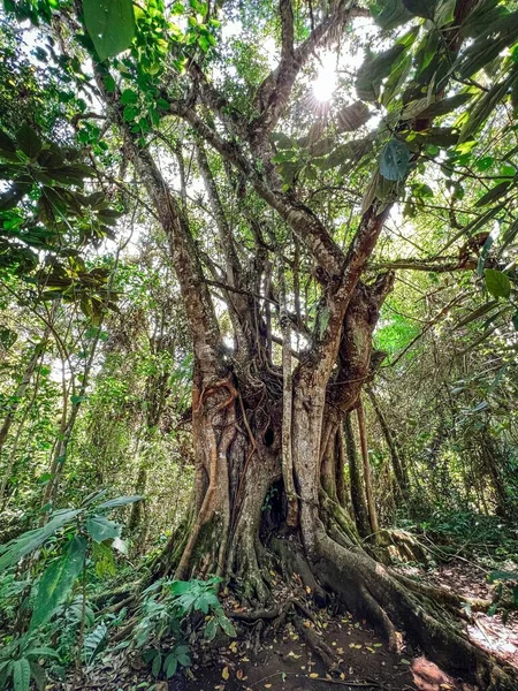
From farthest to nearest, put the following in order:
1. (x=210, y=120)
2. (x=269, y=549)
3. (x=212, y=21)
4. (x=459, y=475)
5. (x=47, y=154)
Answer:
(x=459, y=475)
(x=210, y=120)
(x=269, y=549)
(x=212, y=21)
(x=47, y=154)

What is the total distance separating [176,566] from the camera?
2.68 m

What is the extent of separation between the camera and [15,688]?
43.1 inches

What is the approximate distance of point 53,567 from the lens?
2.99 feet

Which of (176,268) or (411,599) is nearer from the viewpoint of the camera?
(411,599)

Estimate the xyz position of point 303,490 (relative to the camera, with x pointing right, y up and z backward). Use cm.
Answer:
(39, -128, -292)

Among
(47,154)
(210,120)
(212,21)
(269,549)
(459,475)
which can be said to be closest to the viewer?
(47,154)

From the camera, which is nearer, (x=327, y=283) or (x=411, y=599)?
(x=411, y=599)

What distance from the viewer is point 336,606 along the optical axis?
2.45 m

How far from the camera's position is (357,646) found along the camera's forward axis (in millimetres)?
2113

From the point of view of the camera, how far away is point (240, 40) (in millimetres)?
3885

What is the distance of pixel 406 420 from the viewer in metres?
4.69

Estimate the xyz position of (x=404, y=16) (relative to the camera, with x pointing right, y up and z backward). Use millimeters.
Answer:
(446, 1007, -1007)

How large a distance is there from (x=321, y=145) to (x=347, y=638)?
3008 mm

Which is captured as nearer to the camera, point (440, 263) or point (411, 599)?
point (411, 599)

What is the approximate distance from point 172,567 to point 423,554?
2870 millimetres

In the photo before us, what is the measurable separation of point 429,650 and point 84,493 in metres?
4.30

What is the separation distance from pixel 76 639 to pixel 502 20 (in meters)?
3.46

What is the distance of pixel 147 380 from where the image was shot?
21.0ft

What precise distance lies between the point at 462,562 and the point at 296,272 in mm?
3861

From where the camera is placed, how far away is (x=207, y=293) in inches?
125

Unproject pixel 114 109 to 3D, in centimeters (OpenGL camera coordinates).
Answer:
(-114, 186, -259)

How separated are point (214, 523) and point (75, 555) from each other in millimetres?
2098
